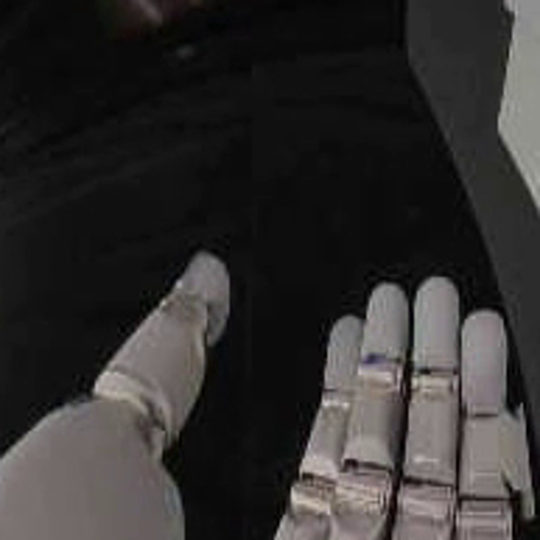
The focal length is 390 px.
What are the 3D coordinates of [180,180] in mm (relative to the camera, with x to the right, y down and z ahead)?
(-248, -210, 1079)

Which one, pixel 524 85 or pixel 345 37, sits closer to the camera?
pixel 524 85

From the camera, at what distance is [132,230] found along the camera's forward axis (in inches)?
40.71

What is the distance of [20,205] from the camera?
1.323 m

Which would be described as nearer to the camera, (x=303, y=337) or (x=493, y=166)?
(x=493, y=166)

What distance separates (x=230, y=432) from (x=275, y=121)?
727mm

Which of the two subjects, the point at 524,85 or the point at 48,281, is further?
the point at 48,281

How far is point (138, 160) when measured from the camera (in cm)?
119.1

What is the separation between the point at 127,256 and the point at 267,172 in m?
0.406

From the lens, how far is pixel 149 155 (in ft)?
3.899

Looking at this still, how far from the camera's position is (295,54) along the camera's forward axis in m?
1.239

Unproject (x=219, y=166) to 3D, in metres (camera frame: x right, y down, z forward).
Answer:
(-0.135, -0.232, 1.060)

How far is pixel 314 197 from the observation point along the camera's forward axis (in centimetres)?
91.6

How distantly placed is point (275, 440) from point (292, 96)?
83.1cm

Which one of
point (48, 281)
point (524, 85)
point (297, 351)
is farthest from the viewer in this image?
point (48, 281)

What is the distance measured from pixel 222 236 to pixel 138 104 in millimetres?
731

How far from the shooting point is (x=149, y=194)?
1089 mm

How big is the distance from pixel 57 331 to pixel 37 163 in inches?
32.37

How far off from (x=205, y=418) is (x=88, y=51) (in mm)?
1178

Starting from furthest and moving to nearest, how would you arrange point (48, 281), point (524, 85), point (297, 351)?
point (48, 281) > point (297, 351) > point (524, 85)

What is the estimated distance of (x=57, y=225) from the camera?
1.167 metres

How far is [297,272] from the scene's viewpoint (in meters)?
0.819

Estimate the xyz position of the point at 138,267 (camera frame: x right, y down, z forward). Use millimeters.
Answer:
(-335, -15, 956)
